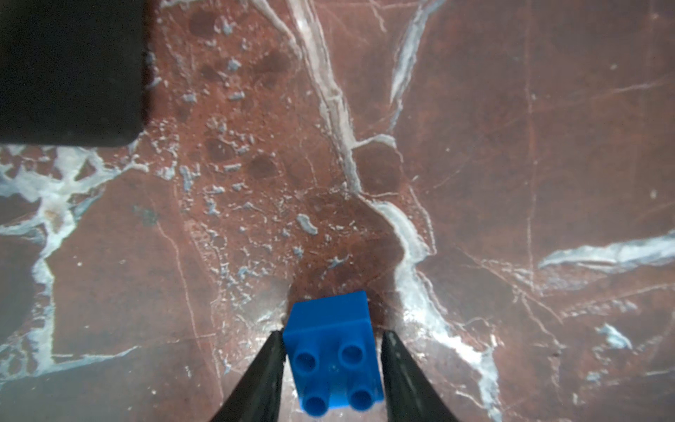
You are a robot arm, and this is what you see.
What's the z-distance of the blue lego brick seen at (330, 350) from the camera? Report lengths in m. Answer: 0.084 m
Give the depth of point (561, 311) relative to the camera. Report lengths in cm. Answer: 9.8 cm
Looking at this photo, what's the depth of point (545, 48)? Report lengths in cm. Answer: 8.3 cm
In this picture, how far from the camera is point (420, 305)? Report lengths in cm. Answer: 10.1 cm
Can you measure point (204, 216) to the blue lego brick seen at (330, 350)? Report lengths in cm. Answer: 7.1 cm
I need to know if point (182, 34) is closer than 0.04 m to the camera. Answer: No
